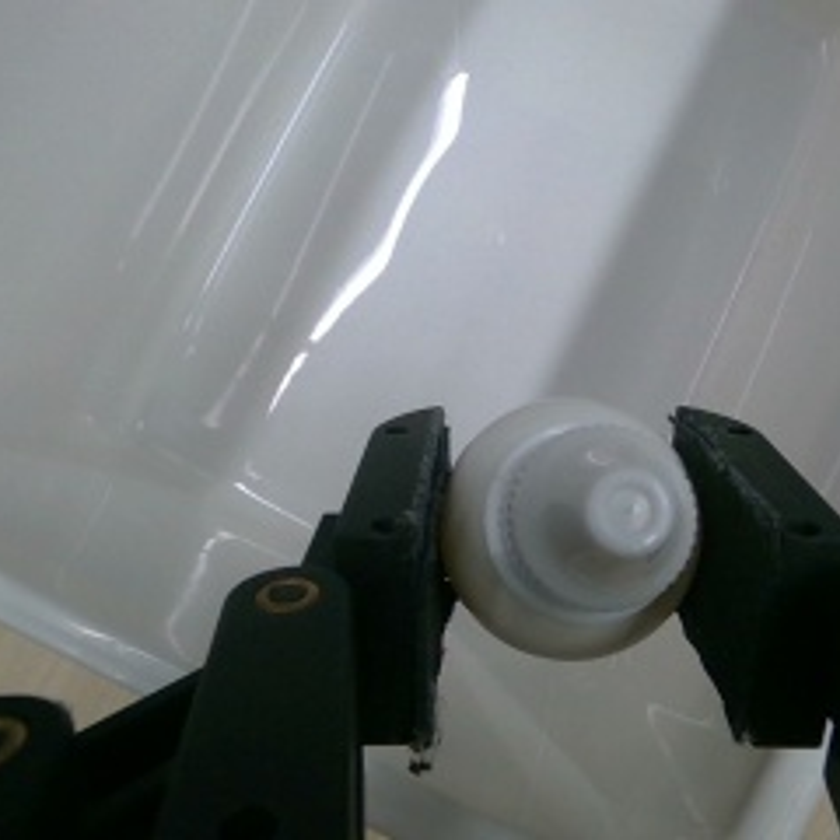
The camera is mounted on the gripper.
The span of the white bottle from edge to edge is 0.03 m.
